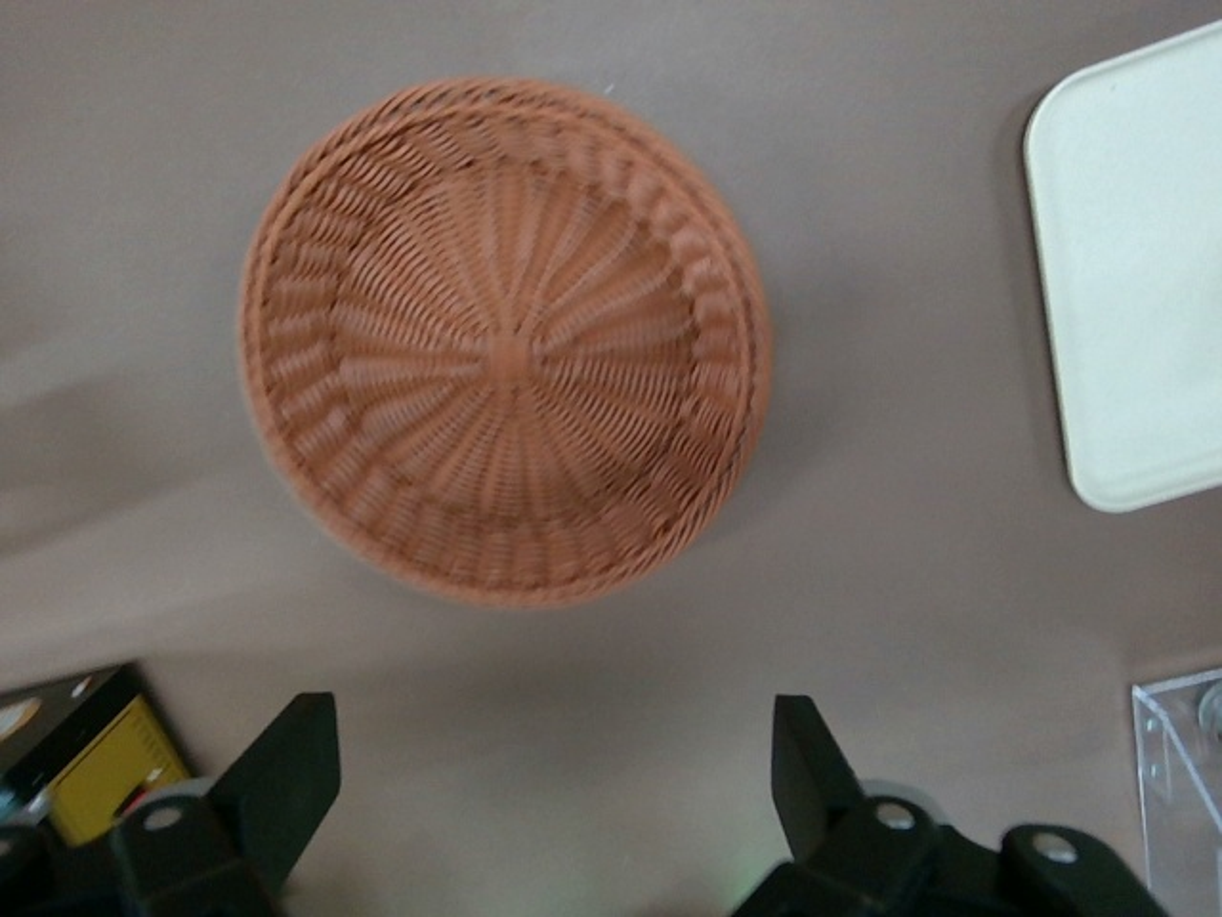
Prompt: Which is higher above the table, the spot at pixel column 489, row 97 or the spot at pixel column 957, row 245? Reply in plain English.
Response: The spot at pixel column 489, row 97 is higher.

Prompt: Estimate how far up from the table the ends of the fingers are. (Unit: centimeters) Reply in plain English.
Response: The drop is 31.8 centimetres.

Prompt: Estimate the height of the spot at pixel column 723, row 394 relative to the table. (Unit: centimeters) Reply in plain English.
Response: Its height is 3.9 centimetres.

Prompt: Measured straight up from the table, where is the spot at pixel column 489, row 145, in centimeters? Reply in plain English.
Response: It's 2.4 centimetres up.

